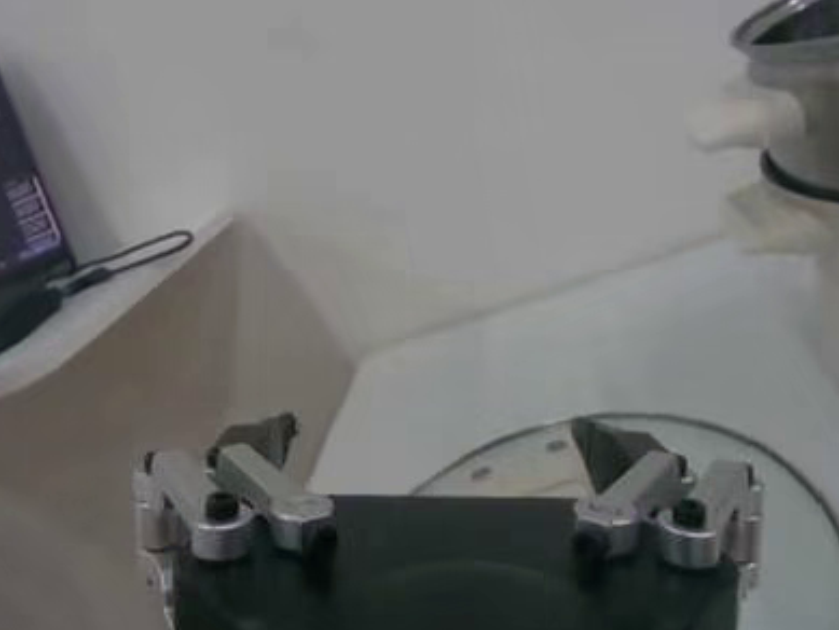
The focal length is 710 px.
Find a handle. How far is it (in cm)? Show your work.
Location: (753, 119)
Edges: (690, 117), (802, 112)
Size in pixels = sqrt((802 - 690)^2 + (117 - 112)^2) = 112 px
True size ≈ 5.2 cm
Distance = focal length * true size / size in pixels = 710 * 5.2 / 112 = 33.0 cm
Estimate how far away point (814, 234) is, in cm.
34.3
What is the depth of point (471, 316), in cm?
74.3
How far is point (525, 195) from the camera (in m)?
0.693
